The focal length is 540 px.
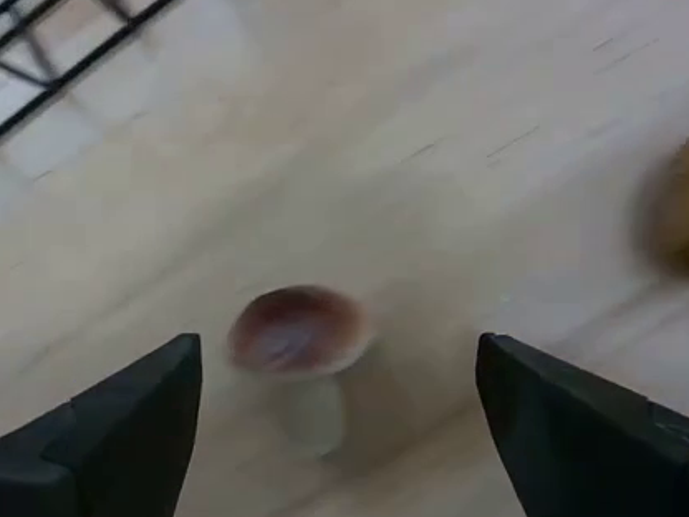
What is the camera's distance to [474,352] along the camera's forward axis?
122 millimetres

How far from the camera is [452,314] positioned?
4.88 inches

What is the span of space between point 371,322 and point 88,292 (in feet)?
0.247

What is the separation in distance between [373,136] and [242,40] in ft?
0.148

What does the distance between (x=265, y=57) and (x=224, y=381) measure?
84mm

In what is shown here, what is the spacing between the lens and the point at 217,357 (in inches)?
5.10

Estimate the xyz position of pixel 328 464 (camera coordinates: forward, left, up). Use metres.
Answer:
(0.123, 0.004, -0.047)

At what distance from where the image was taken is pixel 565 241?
0.123 metres

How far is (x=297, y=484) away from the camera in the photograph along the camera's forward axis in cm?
12.3

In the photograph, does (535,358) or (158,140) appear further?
(158,140)

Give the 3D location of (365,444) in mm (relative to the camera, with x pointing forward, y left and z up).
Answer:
(122, -4, -42)

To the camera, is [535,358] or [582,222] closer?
[535,358]

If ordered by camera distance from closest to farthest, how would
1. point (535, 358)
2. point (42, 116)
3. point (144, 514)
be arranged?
point (144, 514) → point (535, 358) → point (42, 116)

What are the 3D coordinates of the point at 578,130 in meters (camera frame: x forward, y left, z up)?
(0.126, -0.053, 0.029)

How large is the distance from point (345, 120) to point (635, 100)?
6.5 centimetres

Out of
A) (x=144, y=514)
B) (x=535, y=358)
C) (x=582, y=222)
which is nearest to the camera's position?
(x=144, y=514)

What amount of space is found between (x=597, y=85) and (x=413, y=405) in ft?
0.274

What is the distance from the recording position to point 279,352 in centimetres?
10.4

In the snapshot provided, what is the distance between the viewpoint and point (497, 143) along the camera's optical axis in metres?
0.128

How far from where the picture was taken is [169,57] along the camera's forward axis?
0.470 feet

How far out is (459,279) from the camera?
0.410ft

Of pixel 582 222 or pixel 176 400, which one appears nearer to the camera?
pixel 176 400

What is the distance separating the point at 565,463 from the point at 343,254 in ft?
0.216
